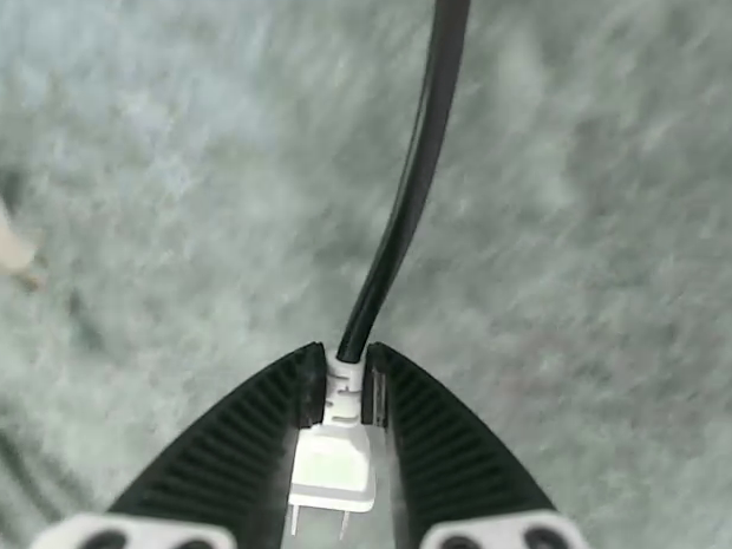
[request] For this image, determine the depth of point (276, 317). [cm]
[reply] 13.4 cm
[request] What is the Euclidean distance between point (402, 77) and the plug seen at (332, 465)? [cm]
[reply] 9.1 cm
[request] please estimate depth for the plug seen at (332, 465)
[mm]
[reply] 130 mm
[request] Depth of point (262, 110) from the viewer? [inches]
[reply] 4.5 in
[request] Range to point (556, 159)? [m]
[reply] 0.115 m
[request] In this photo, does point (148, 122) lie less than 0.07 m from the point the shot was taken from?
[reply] No
